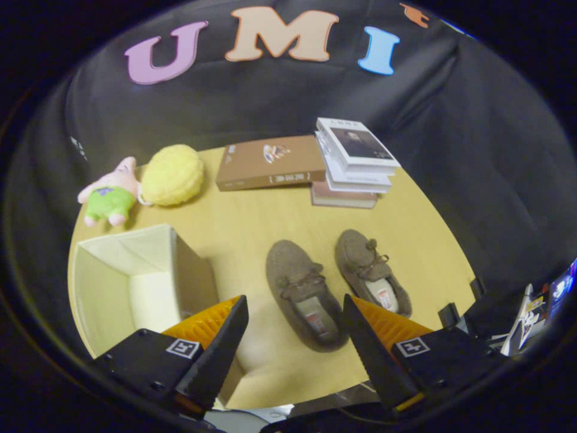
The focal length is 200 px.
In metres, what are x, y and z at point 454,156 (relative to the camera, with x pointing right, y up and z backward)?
(0.834, 0.368, -0.694)

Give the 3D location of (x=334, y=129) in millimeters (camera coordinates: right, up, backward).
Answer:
(137, 311, -545)

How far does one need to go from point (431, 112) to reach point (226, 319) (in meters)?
1.188

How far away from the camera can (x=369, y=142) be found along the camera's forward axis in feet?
1.673

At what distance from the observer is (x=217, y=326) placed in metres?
0.092

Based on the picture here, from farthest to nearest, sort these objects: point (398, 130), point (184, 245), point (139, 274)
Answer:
point (398, 130), point (139, 274), point (184, 245)

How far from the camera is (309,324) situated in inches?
9.25

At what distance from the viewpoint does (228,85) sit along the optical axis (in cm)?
50.7

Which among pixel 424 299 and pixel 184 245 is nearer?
pixel 184 245

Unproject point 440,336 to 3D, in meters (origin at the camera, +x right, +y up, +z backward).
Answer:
(0.071, -0.064, -0.054)

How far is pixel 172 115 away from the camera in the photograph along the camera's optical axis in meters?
0.542

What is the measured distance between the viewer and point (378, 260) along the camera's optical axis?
0.304 metres

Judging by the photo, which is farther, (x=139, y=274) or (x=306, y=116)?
(x=306, y=116)

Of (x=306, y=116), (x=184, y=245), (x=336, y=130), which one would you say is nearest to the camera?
(x=184, y=245)

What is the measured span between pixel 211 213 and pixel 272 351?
34.7cm

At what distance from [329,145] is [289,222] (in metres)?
0.282

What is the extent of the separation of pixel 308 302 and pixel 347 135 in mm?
518

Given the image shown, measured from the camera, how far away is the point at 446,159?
0.742 m

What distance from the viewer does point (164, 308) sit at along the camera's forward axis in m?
0.266

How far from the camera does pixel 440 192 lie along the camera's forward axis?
840 mm

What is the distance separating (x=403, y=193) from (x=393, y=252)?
0.874 ft

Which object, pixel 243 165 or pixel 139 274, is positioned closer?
pixel 139 274

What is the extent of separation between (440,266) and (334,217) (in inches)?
13.12
